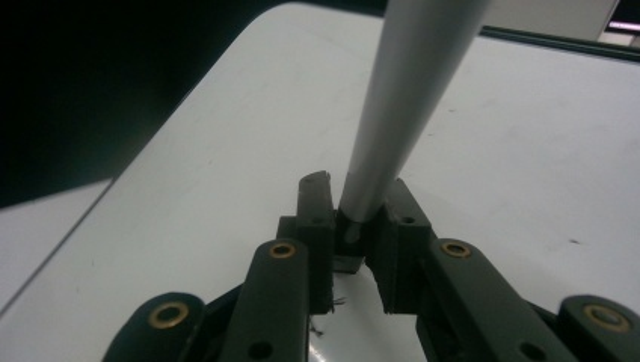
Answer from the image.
1. what depth is the point at (609, 156) at
Round it.
4 in, roughly.
2. Need depth of the point at (113, 219) from the camera. Round it.
It's about 8 in away.
3. What's the distance between the point at (539, 233) and the point at (433, 242)? Round it.
Around 2 in, point to point.
4. Verify: the point at (433, 242) has smaller depth from the camera than the point at (539, 233). Yes or no?
Yes
5. What's the depth to the point at (495, 175)? Round it.
Maybe 4 in.
6. So how far away from us is the point at (592, 237) in this picture? Round it.
Depth: 4 in.
7. What's the range from the camera to the point at (513, 198)? Round it.
Around 4 in.
